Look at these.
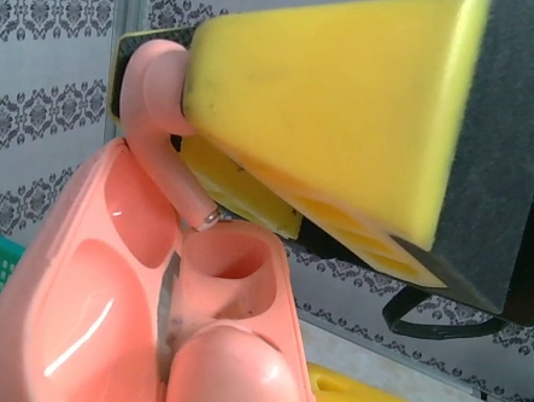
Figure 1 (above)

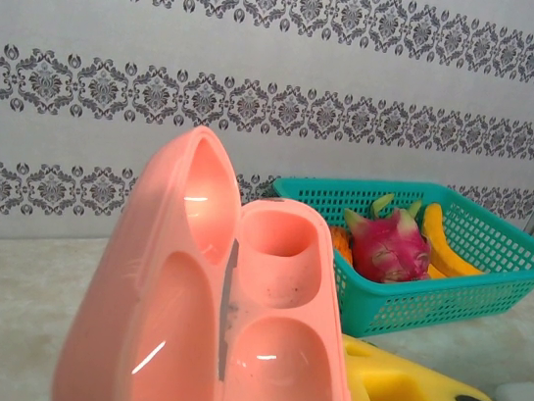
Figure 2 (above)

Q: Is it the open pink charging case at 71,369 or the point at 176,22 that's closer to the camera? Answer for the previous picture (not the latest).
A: open pink charging case at 71,369
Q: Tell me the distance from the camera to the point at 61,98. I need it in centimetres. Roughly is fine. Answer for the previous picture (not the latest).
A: 65
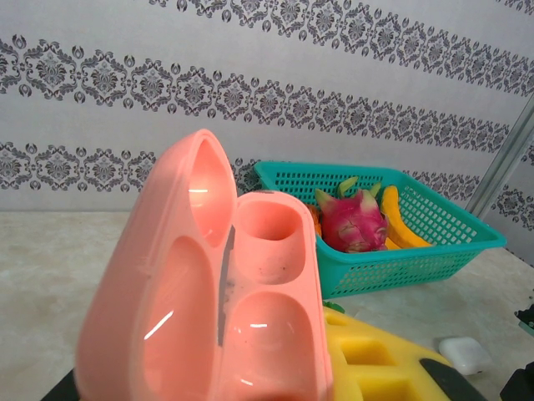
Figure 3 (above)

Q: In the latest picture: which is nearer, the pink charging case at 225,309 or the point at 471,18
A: pink charging case at 225,309
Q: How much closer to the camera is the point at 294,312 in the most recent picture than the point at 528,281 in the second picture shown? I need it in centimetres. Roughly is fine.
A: 39
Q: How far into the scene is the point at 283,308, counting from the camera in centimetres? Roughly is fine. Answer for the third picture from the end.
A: 7
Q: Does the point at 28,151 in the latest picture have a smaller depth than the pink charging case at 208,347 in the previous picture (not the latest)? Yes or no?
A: No
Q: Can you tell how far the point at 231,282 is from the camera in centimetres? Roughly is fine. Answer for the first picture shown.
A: 9
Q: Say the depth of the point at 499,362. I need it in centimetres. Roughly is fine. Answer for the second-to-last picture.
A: 46
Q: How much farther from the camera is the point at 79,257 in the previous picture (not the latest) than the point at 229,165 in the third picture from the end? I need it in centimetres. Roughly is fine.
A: 39
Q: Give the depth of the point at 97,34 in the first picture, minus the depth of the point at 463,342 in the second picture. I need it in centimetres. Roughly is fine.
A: 19
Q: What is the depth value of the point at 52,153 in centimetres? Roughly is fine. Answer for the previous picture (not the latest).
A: 47
